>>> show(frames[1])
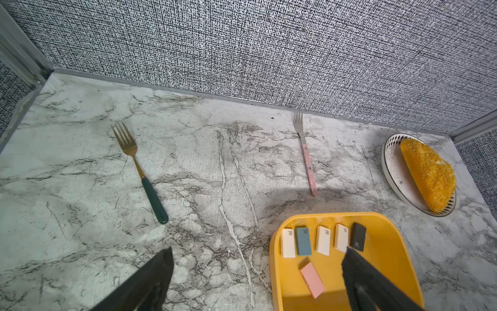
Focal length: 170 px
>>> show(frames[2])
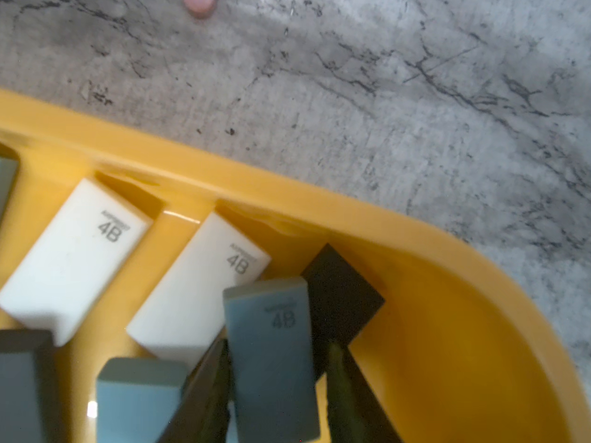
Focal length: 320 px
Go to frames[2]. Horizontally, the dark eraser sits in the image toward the left.
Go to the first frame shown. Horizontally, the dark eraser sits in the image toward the right.
